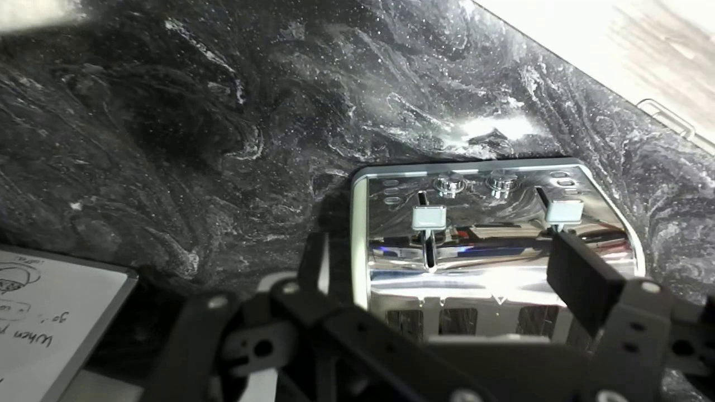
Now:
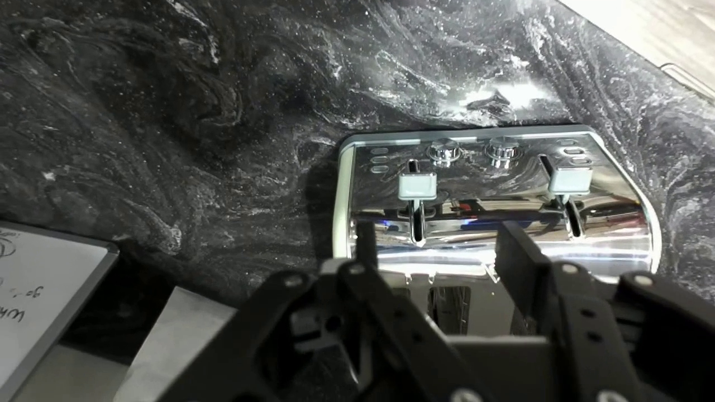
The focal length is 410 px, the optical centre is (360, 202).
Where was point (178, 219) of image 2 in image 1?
[196, 245]
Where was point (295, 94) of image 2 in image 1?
[312, 131]
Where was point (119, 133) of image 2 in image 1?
[146, 166]
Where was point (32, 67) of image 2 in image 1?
[69, 107]
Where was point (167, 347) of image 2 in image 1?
hidden
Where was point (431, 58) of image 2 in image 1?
[437, 99]
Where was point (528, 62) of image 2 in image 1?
[523, 103]
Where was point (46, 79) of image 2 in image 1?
[81, 117]
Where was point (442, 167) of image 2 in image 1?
[447, 197]
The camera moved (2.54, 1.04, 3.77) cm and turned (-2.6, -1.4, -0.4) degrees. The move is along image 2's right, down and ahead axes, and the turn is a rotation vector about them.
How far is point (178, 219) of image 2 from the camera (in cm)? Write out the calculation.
Match in image 1: (196, 245)
Lens distortion: small
Corrected for the turn = (196, 245) rotated by (2.6, 1.4, 0.4) degrees = (208, 225)
Disparity in x = 208 - 178 = 30 px
Pixels from centre = 208 - 360 = -152 px
Depth = (focal length · move right - pixels from centre · move ahead) / disparity = (410 · 2.54 - (-152) · 3.77) / 30 = (1041.4 - (-573.04)) / 30 = 1614.44 / 30 = 53.8 cm
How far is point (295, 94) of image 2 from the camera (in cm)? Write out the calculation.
Match in image 1: (312, 131)
Lens distortion: small
Corrected for the turn = (312, 131) rotated by (2.6, 1.4, 0.4) degrees = (322, 112)
Disparity in x = 322 - 295 = 27 px
Pixels from centre = 322 - 360 = -38 px
Depth = (focal length · move right - pixels from centre · move ahead) / disparity = (410 · 2.54 - (-38) · 3.77) / 27 = (1041.4 - (-143.26)) / 27 = 1184.66 / 27 = 43.9 cm
